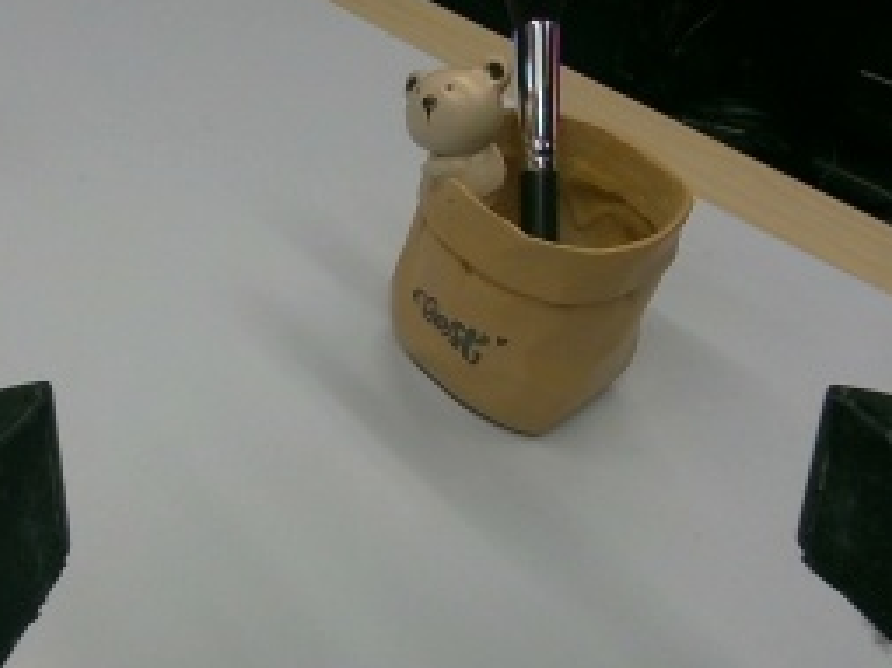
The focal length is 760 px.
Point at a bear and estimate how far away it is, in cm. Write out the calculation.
Pixel: (452, 110)
Edges: (456, 68), (456, 176)
Size in pixels = 176 - 68 = 108 px
Physical size ≈ 2.9 cm
Depth = focal length · physical size / size in pixels = 760 · 2.9 / 108 = 20.4 cm
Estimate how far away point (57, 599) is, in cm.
20.1
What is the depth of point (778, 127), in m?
1.776
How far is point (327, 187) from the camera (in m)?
0.350
